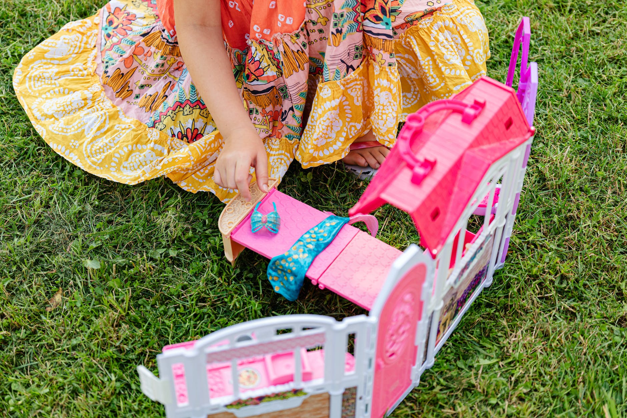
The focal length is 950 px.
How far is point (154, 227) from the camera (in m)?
1.536
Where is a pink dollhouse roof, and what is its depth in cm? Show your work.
Pixel: (450, 161)
Endpoints: (351, 215), (515, 95)
Apparent size = √((515 − 351)² + (215 − 95)²) = 203 px
Physical size ≈ 25.0 cm
Distance = focal length × physical size ÷ apparent size = 950 × 25.0 ÷ 203 = 117.0 cm
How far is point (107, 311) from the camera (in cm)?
141.9
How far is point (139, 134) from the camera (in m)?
1.607
